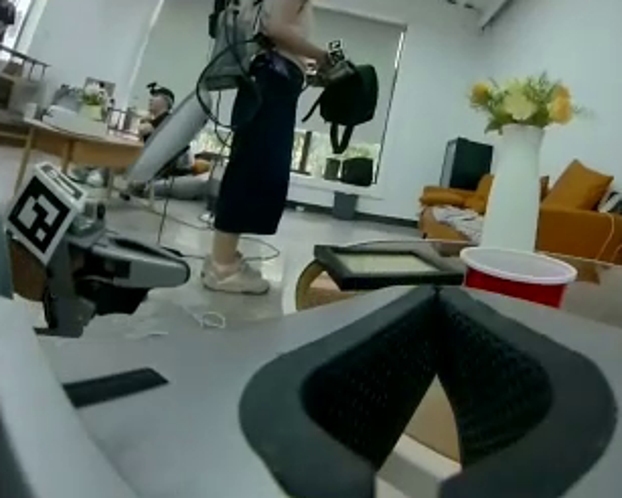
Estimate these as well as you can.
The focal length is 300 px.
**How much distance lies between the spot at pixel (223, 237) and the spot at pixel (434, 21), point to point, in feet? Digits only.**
11.8

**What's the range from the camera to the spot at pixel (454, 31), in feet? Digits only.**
9.4

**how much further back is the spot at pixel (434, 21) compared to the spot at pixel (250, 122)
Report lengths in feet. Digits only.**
5.9

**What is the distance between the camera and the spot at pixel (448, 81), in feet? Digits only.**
10.0

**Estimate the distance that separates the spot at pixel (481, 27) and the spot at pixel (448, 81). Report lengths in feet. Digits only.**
3.0

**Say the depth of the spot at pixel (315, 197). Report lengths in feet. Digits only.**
12.0

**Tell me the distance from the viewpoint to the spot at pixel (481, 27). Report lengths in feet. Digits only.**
8.9

